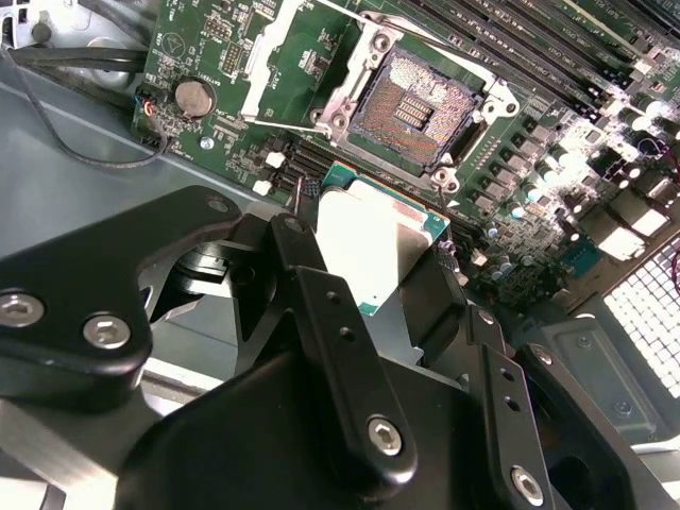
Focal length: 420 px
Query: Nearer to camera: the motherboard near 214,64, or the cpu near 367,239?
Result: cpu
Query: Which has more distance from the camera: pixel 519,481 or pixel 482,255?
Result: pixel 482,255
Query: State how much farther from the camera pixel 163,90 is than pixel 336,197. I need it in cm.
Result: 9
Query: I want to know how far pixel 650,132 is from the camera. I need it in cm.
Result: 24
Query: Calculate the distance from pixel 519,481 to pixel 336,197. I need it in cm.
Result: 10
Query: Could you estimate how much farther pixel 647,260 is from the camera than pixel 77,338 (cm)?
Result: 19
Query: What's the as-the-crow-flies distance from the cpu near 367,239 to the motherboard near 214,64 (cm)?
Result: 15
